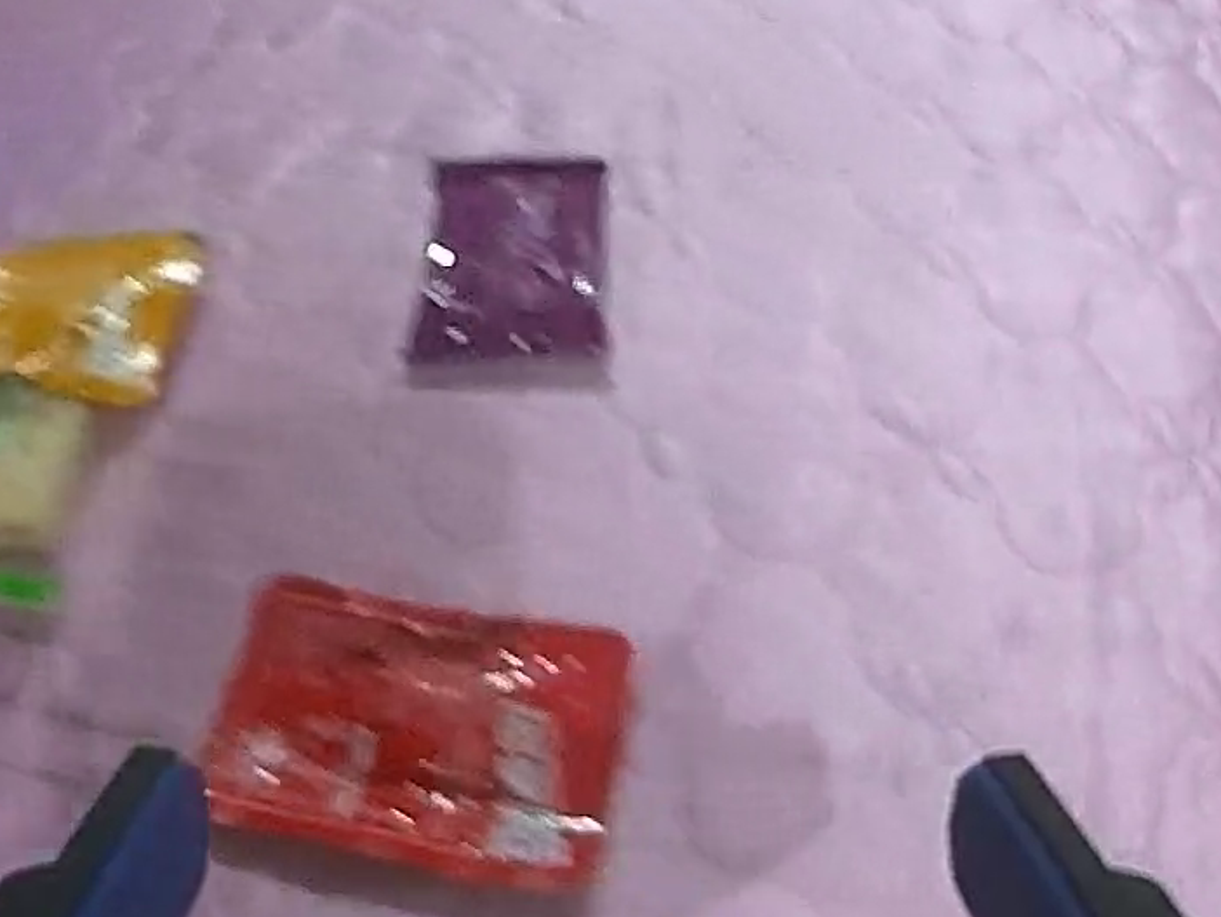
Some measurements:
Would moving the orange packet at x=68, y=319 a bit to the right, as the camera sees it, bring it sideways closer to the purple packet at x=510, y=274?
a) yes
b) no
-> a
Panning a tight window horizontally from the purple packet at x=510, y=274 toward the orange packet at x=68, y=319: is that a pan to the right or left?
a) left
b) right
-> a
